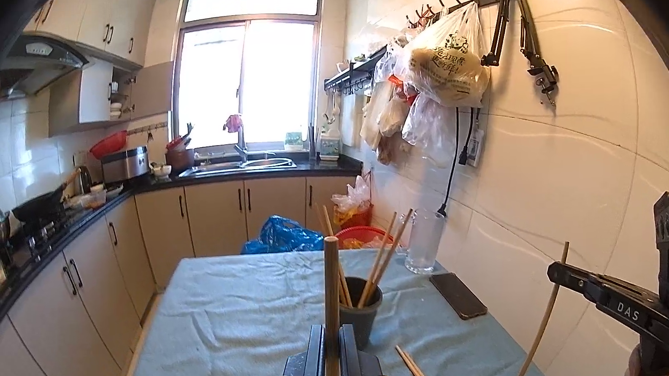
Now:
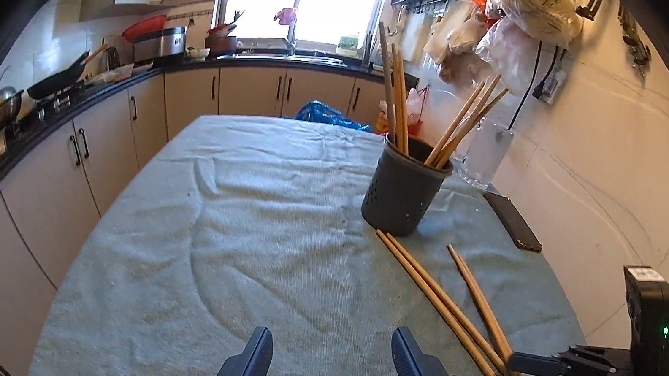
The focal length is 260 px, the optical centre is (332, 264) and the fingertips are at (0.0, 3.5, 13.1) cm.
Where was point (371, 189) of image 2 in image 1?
[326, 331]
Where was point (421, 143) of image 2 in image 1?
[359, 278]
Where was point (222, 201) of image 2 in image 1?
[224, 353]
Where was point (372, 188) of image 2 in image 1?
[326, 331]
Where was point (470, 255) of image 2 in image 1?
[415, 347]
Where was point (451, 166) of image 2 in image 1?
[380, 294]
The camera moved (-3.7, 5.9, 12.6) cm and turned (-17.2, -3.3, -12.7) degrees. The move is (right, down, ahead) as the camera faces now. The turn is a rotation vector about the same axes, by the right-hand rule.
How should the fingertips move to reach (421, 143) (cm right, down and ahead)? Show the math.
Match in image 1: (359, 278)
Lens distortion: too large to triangulate
Depth ≈ 27.8 cm
Right of the camera ≈ 10.8 cm
Down from the camera ≈ -14.8 cm
Offset = (right, down, depth) - fingertips = (10.8, -14.8, 27.8) - (0.0, 3.5, 13.1) = (10.8, -18.3, 14.7) cm
Between the fingers? no
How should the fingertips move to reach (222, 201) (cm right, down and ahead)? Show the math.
Match in image 1: (224, 353)
Lens distortion: too large to triangulate
Depth ≈ 28.0 cm
Right of the camera ≈ -13.0 cm
Down from the camera ≈ -7.4 cm
Offset = (right, down, depth) - fingertips = (-13.0, -7.4, 28.0) - (0.0, 3.5, 13.1) = (-13.0, -10.9, 14.9) cm
Between the fingers? no
